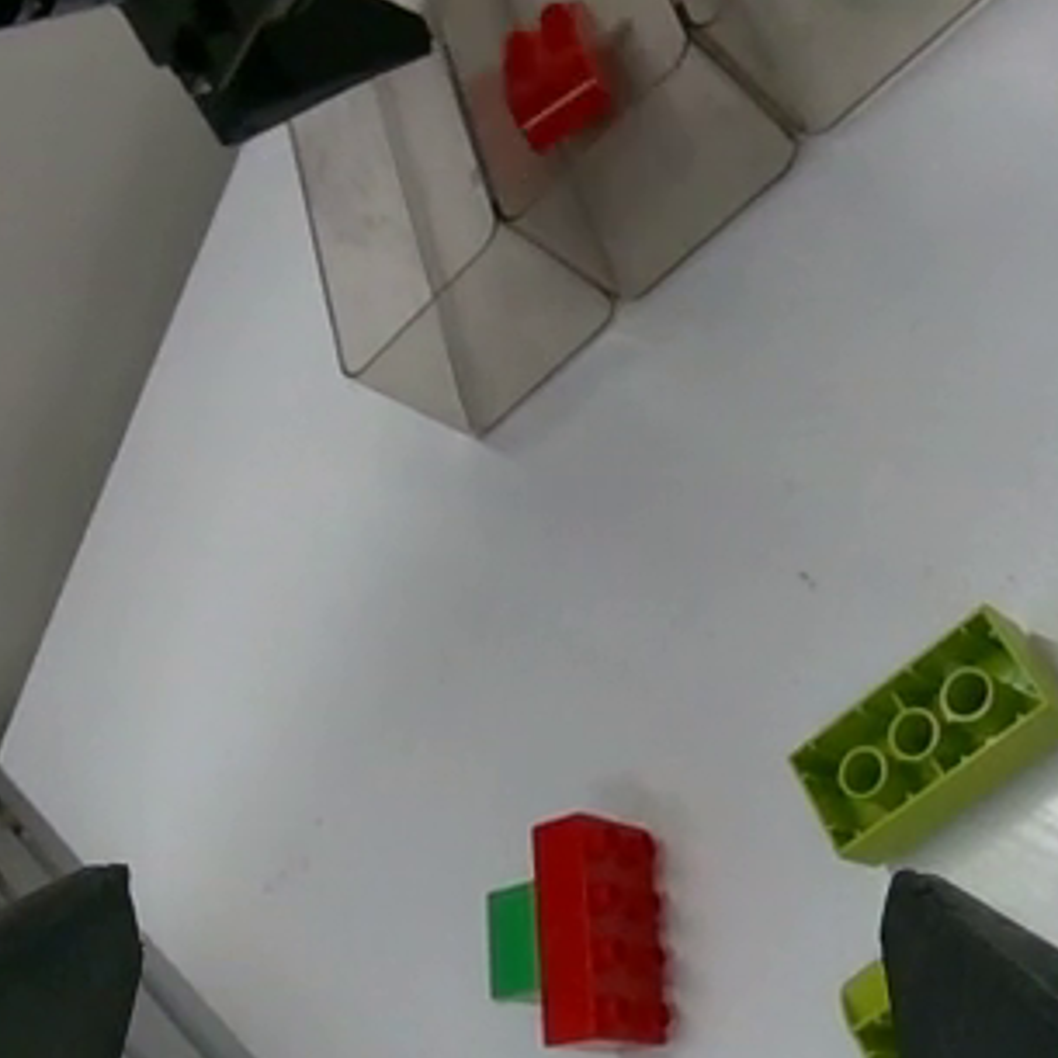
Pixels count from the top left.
- how wide the red lego near (601,910) is (inches)?
= 1.4
- Roughly how long would you say the yellow-green lego near (979,705) is (inches)?
= 2.6
- Quick check: width of the yellow-green lego near (979,705) (inches)?
= 1.4
- How far away from the viewer does the yellow-green lego near (979,705) sit (inches)?
= 12.9
- From the image, estimate how long the red lego near (601,910) really is. Give it in inches.
= 2.4
